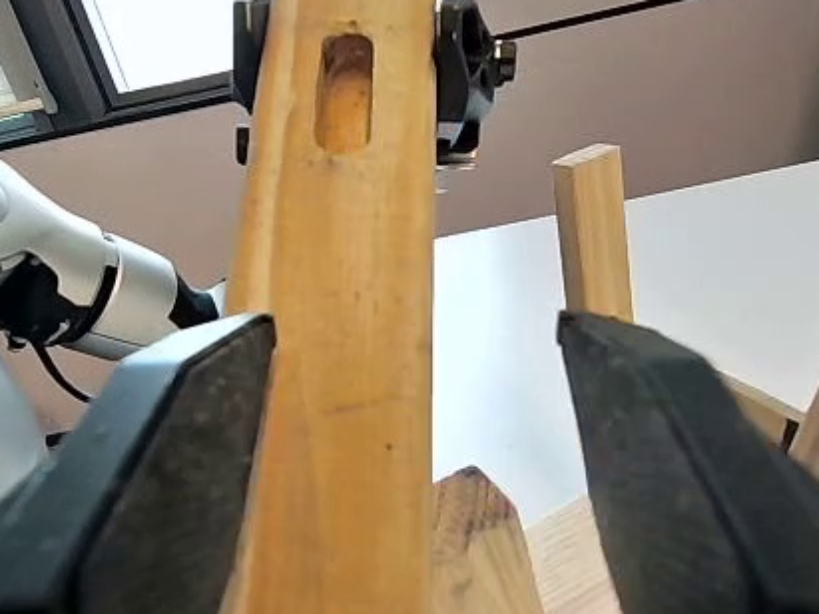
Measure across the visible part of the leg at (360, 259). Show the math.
Physical size ≈ 4.0 cm
Edges: (236, 258), (434, 260)
Size in pixels = √((434 - 236)² + (260 - 258)²) = 198 px
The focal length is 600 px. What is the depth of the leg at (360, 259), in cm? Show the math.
Distance = focal length · physical size / size in pixels = 600 · 4.0 / 198 = 12.1 cm
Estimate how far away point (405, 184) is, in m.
0.127
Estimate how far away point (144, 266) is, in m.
0.396
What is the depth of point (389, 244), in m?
0.122
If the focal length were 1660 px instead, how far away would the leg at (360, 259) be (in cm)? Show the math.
Distance = focal length · physical size / size in pixels = 1660 · 4.0 / 198 = 33.5 cm
